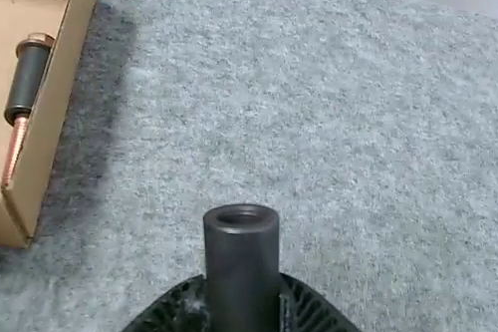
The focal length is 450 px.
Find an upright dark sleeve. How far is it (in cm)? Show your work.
Location: (243, 278)
Opposite edges: (205, 280), (279, 279)
Apparent size = √((279 − 205)² + (280 − 279)²) = 74 px
Physical size ≈ 1.9 cm
Depth = focal length × physical size / apparent size = 450 × 1.9 / 74 = 11.6 cm
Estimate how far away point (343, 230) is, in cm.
21.1
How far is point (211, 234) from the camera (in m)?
0.112
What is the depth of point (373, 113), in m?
0.245
